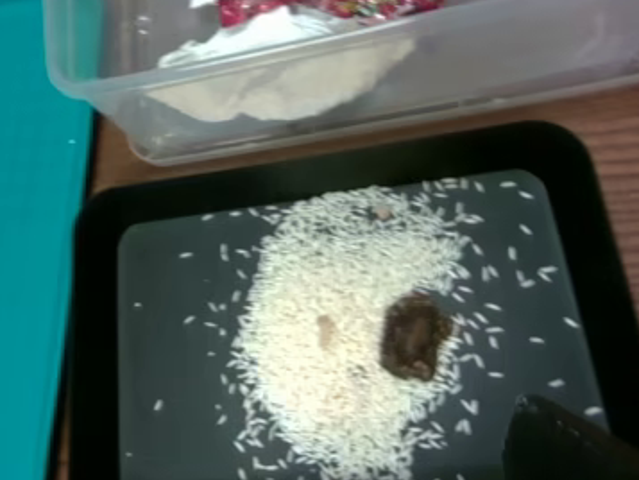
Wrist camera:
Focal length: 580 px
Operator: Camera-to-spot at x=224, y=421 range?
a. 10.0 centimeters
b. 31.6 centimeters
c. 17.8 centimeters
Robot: b
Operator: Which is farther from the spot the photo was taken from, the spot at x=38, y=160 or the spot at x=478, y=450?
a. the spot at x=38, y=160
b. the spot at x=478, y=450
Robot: a
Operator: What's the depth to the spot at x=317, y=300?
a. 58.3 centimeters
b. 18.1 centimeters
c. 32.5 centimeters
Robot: c
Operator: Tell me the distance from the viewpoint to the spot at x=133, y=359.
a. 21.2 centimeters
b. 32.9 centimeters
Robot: b
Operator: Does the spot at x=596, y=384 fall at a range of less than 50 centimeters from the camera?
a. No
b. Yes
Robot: b
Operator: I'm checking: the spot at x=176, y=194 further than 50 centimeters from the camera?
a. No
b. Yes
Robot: a
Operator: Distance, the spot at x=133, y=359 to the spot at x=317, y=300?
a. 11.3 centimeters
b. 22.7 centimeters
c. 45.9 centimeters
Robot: a
